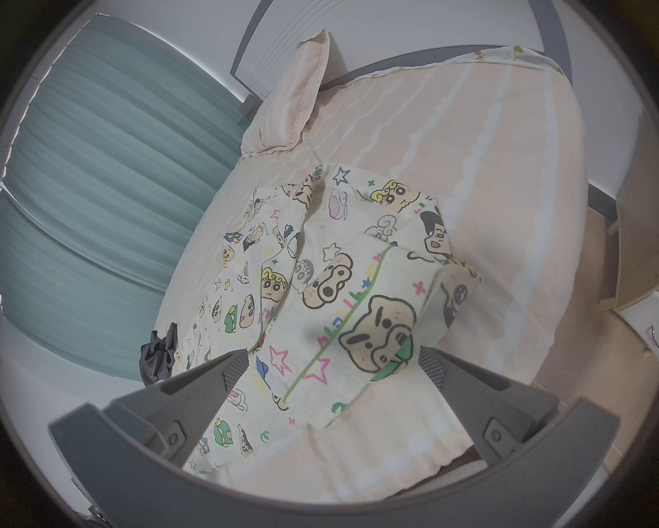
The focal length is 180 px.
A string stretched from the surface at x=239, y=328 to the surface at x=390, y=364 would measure 21 centimetres.
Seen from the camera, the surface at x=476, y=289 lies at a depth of 10 centimetres.
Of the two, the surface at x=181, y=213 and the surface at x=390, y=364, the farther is the surface at x=181, y=213.
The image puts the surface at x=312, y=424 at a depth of 12 centimetres.
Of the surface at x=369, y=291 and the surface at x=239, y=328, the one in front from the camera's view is the surface at x=369, y=291.
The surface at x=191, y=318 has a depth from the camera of 42 centimetres.
